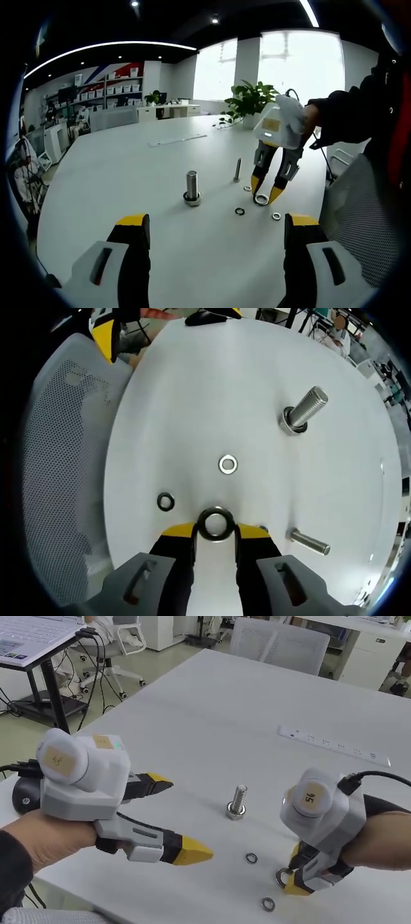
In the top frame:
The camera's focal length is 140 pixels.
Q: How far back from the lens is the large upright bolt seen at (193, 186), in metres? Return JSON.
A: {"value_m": 0.230}
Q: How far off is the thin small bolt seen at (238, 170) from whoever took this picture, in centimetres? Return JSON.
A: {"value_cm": 31.7}
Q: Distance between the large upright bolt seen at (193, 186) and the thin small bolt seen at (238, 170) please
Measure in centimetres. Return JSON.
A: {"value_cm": 12.9}
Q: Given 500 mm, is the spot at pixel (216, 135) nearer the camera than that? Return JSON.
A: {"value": false}
